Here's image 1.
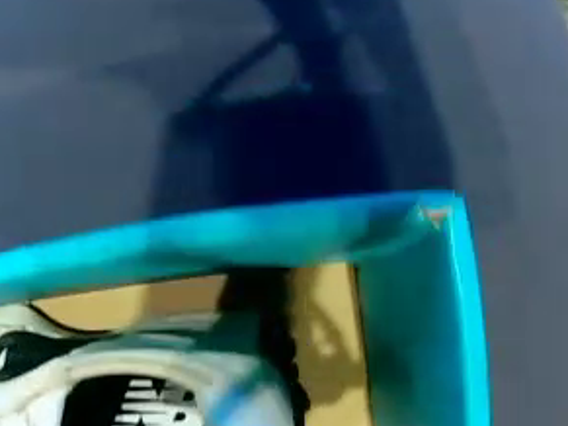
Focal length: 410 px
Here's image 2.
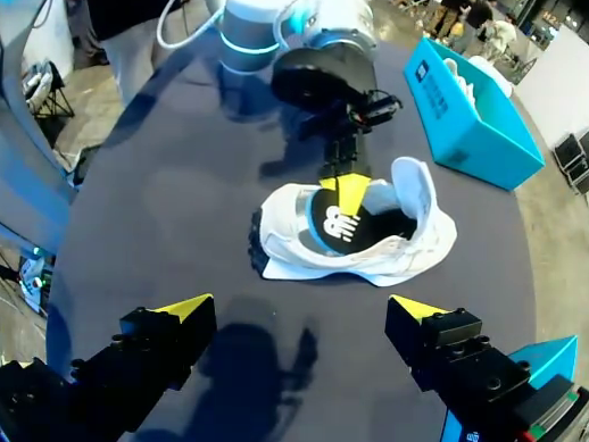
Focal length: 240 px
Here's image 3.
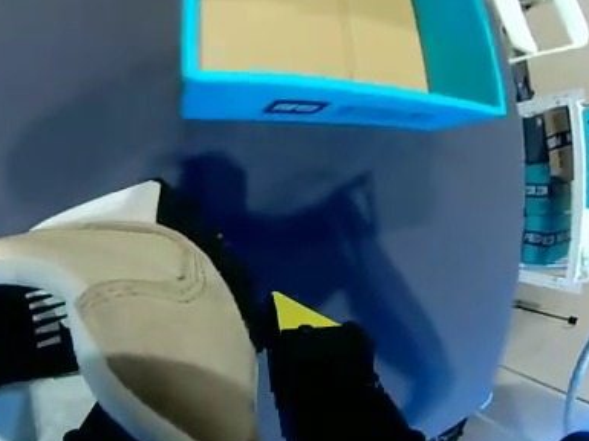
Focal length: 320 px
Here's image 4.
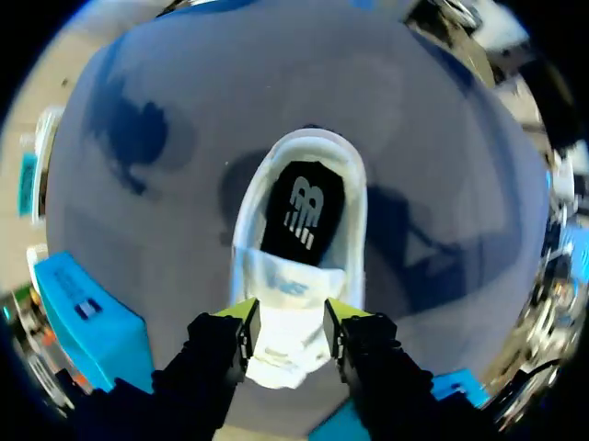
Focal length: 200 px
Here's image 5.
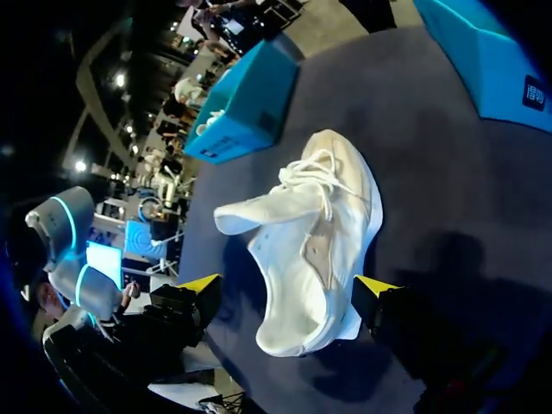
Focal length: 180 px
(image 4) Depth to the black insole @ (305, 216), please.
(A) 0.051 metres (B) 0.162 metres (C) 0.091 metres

B

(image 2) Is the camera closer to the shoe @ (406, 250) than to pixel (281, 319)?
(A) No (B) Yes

B

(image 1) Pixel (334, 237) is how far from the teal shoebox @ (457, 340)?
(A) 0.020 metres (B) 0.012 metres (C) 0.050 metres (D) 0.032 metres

C

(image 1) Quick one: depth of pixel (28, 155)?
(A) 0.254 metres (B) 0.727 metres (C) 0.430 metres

A

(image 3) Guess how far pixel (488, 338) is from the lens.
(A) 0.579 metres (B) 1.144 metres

A

